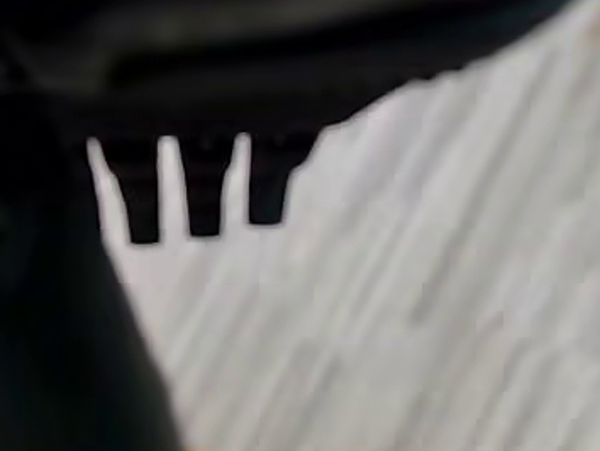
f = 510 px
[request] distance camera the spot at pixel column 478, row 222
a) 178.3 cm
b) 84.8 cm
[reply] b
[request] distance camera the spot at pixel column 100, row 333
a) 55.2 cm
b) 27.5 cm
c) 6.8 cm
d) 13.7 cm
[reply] c
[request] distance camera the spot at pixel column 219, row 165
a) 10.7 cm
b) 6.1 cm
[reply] a
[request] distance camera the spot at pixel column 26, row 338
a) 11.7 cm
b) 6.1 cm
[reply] b
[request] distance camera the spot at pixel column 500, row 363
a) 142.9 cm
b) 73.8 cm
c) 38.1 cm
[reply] b
